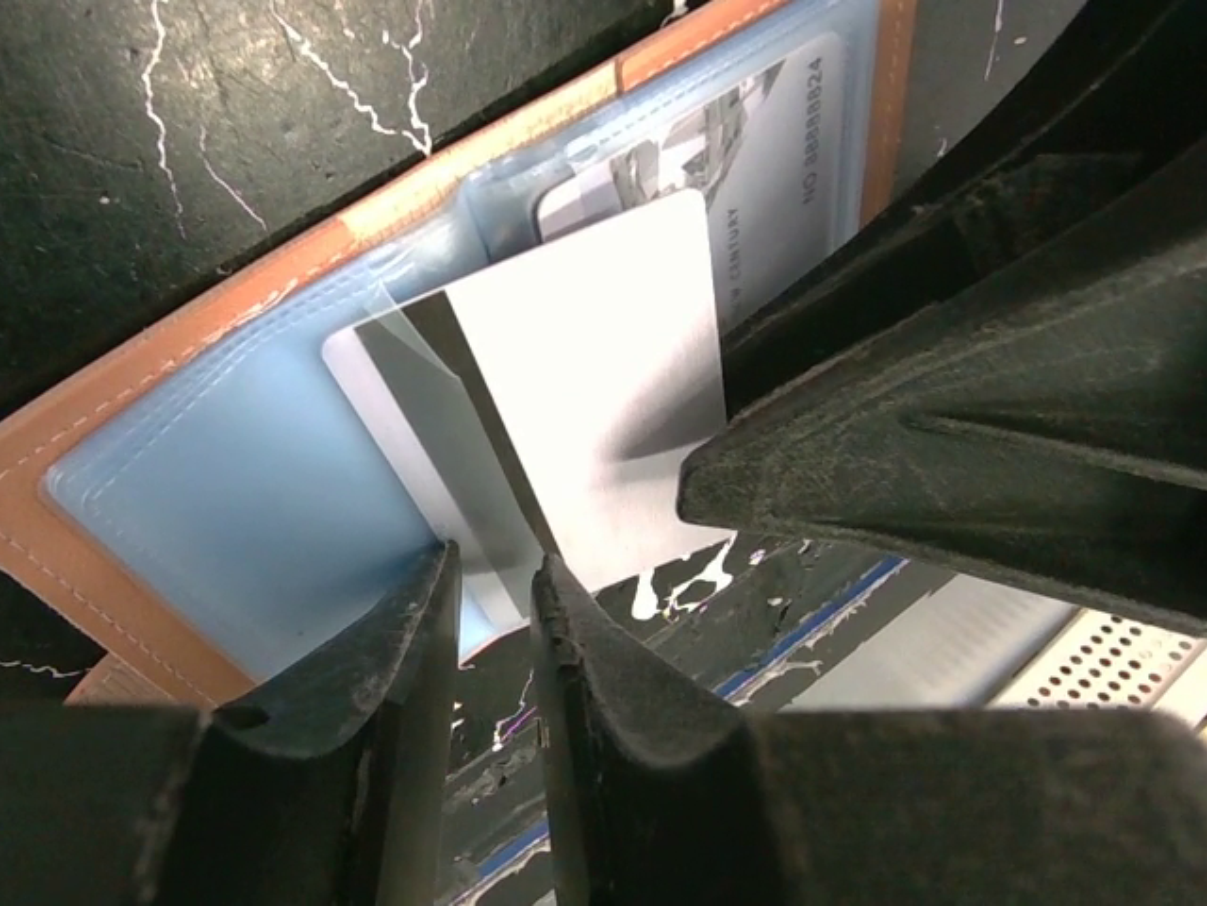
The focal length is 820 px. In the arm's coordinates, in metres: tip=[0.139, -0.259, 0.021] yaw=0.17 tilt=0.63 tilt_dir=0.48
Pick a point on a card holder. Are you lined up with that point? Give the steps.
Card holder: at (185, 499)
Where the gripper would land if it went straight down: (489, 558)
Gap right in the picture ≈ -0.046 m
Gap up in the picture ≈ 0.036 m
Picture right, in the arm's axes = (cos(yaw), sin(yaw)) = (cos(0.17), sin(0.17)) = (0.986, 0.169)
Picture up, in the arm's axes = (-sin(yaw), cos(yaw)) = (-0.169, 0.986)
Move = gap right * picture right + gap up * picture up = -0.046 * (0.986, 0.169) + 0.036 * (-0.169, 0.986) = (-0.051, 0.028) m
Target = tip + move = (0.139, -0.259) + (-0.051, 0.028) = (0.088, -0.231) m
Distance to move = sqrt((-0.051)^2 + 0.028^2) = 0.058 m
Lined up (within 0.02 m)? 0.058 >= 0.02, so no
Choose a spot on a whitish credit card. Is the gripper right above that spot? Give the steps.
Whitish credit card: at (753, 150)
Where the gripper would land if it went straight down: (489, 558)
Gap right in the picture ≈ 0.046 m
Gap up in the picture ≈ 0.066 m
Picture right, in the arm's axes = (cos(yaw), sin(yaw)) = (cos(0.17), sin(0.17)) = (0.986, 0.169)
Picture up, in the arm's axes = (-sin(yaw), cos(yaw)) = (-0.169, 0.986)
Move = gap right * picture right + gap up * picture up = 0.046 * (0.986, 0.169) + 0.066 * (-0.169, 0.986) = (0.034, 0.073) m
Target = tip + move = (0.139, -0.259) + (0.034, 0.073) = (0.173, -0.186) m
Distance to move = sqrt(0.034^2 + 0.073^2) = 0.081 m
Lined up (within 0.02 m)? 0.081 >= 0.02, so no
